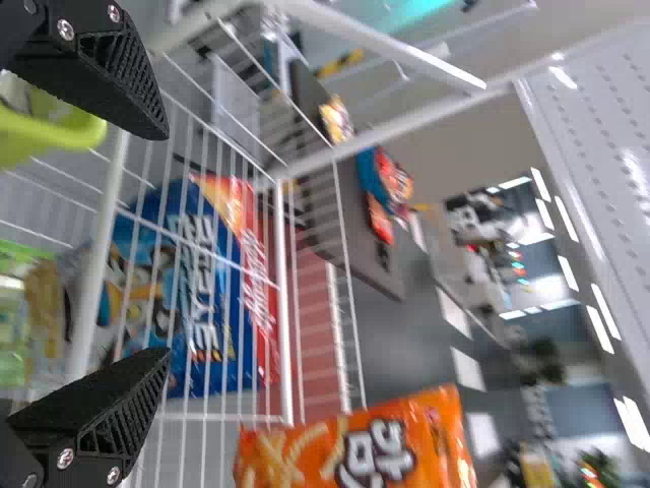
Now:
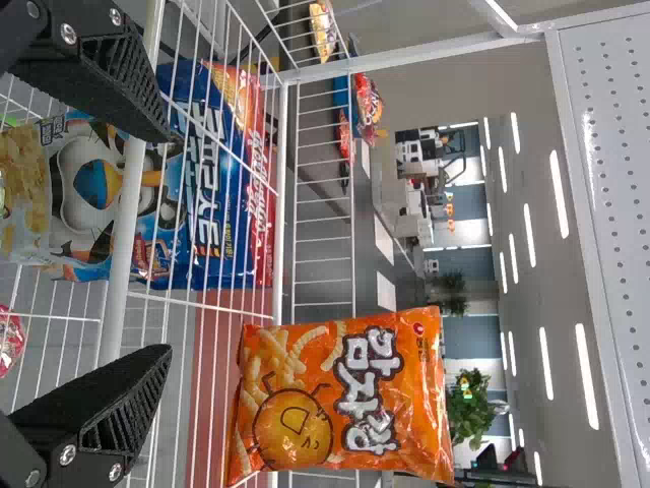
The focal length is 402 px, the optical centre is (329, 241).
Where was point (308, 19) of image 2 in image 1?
[321, 120]
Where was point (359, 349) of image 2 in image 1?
[362, 448]
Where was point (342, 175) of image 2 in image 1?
[382, 255]
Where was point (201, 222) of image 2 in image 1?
[198, 326]
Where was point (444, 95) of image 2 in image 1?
[475, 158]
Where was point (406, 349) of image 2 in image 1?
[419, 442]
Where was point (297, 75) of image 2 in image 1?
[287, 172]
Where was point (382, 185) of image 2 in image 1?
[440, 257]
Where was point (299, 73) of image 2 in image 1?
[289, 169]
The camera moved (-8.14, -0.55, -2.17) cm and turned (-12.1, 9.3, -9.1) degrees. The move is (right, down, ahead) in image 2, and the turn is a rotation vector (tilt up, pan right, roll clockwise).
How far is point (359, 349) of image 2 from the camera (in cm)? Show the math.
In image 1: (362, 448)
Lens distortion: small
With the camera's turn undone = (362, 448) rotated by (12.1, -9.3, 9.1) degrees = (272, 348)
Shift in x = 272 − 359 = -87 px
Pixels from centre = 272 − 329 = -57 px
Depth = (focal length × move right − pixels from centre × move ahead) / shift = (402 × (-8.14) − (-57) × (-2.17)) / (-87) = (-3272.28 − 123.69) / (-87) = -3395.97 / (-87) = 39.0 cm
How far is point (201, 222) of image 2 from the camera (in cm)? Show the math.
In image 1: (198, 326)
Lens distortion: small
With the camera's turn undone = (198, 326) rotated by (12.1, -9.3, 9.1) degrees = (118, 215)
Shift in x = 118 − 201 = -83 px
Pixels from centre = 118 − 329 = -211 px
Depth = (focal length × move right − pixels from centre × move ahead) / shift = (402 × (-8.14) − (-211) × (-2.17)) / (-83) = (-3272.28 − 457.87) / (-83) = -3730.15 / (-83) = 44.9 cm
